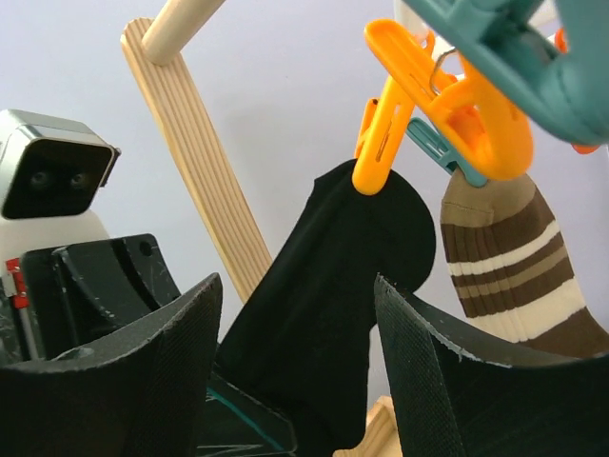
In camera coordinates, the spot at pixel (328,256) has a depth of 153mm.
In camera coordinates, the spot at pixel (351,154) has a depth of 482mm.
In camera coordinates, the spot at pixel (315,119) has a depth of 470mm.
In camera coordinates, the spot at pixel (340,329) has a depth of 151mm.
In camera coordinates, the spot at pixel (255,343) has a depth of 152mm.
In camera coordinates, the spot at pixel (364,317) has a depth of 153mm.
